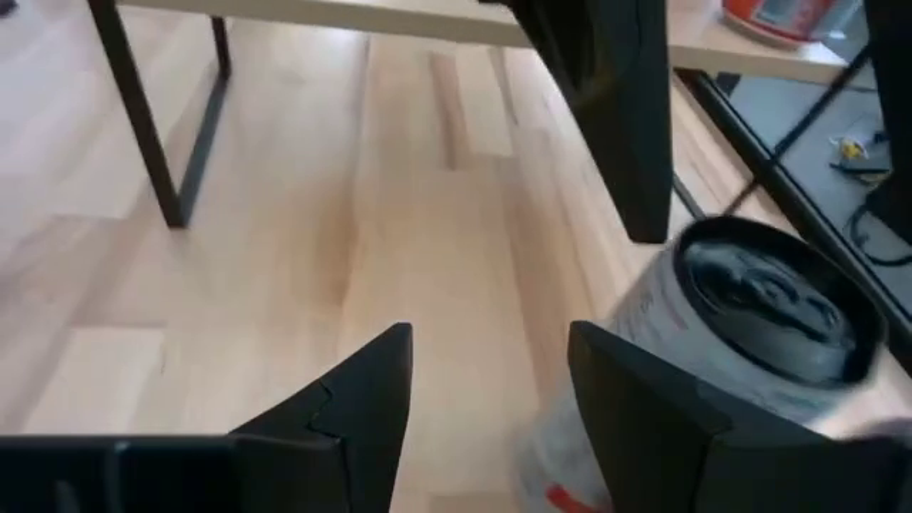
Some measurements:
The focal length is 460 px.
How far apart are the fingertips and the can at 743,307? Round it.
about 7 cm
